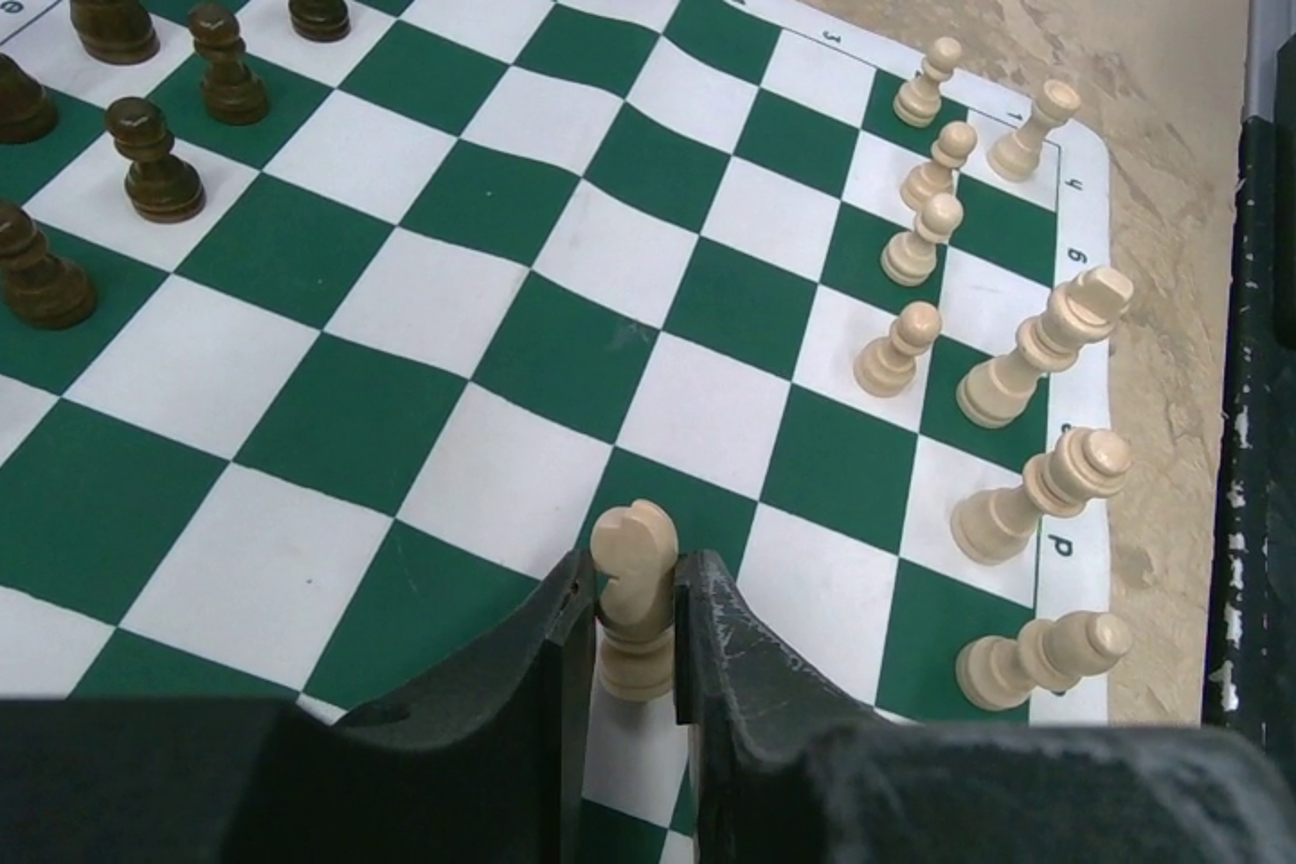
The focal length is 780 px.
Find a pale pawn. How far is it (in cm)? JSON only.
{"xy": [886, 360], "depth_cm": 20.2}
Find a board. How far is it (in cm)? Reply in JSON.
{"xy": [515, 301], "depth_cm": 19.5}
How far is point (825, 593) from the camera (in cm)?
17.9
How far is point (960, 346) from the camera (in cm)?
22.5
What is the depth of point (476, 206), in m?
0.21
